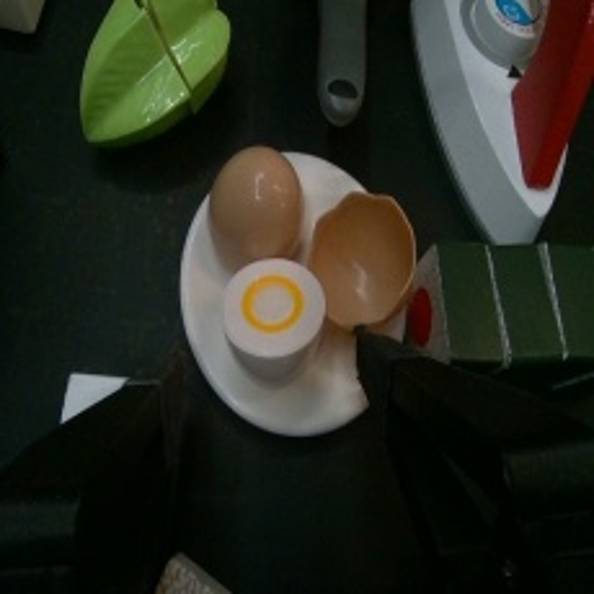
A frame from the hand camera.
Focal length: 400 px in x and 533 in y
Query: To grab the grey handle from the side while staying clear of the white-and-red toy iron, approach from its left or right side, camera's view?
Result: left
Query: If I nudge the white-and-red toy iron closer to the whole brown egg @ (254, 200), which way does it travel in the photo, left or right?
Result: left
